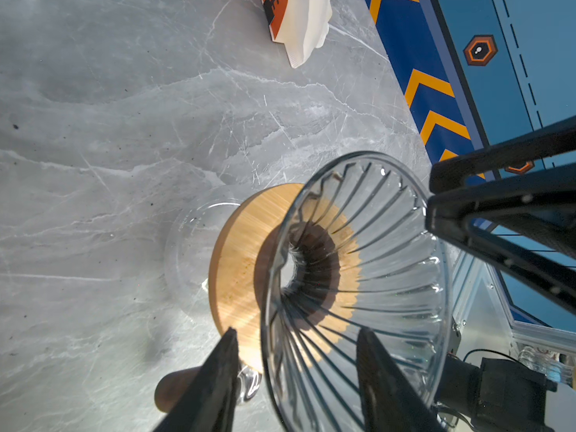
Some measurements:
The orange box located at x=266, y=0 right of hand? no
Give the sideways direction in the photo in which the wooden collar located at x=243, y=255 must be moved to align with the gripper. right
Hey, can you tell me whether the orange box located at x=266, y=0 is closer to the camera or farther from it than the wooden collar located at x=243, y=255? farther
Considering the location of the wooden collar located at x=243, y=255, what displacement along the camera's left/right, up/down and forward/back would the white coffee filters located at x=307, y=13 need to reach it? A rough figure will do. left by 4 cm; down by 20 cm; back by 13 cm
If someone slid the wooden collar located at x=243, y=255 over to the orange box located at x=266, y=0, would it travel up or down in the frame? up
